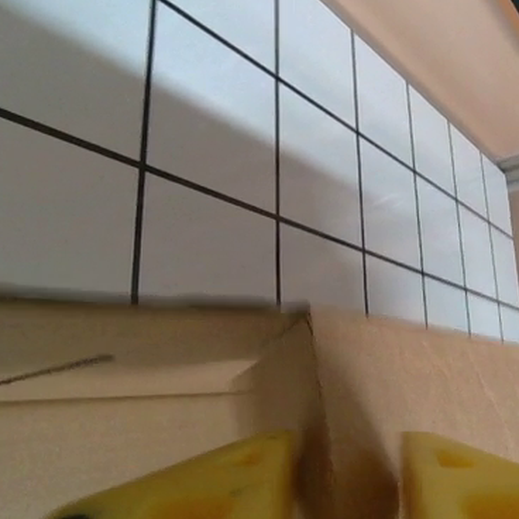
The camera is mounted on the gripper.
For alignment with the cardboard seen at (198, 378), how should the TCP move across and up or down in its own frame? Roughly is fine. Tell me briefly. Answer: Move the gripper 0.07m left and 0.10m down.
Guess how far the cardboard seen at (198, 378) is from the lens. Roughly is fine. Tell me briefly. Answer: Close to 0.26m.
